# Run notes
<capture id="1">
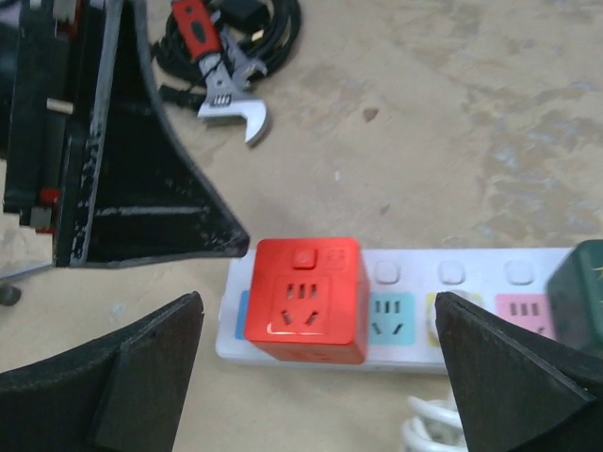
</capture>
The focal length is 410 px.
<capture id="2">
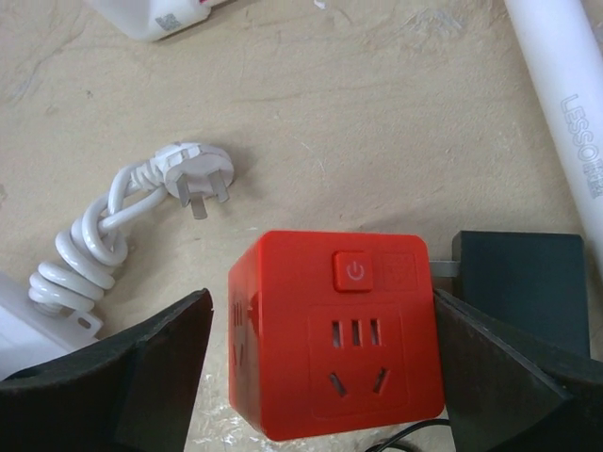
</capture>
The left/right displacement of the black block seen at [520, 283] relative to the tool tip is 0.07 m to the right.
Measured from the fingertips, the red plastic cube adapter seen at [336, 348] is 0.03 m away.
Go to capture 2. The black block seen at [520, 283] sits 0.15 m from the camera.
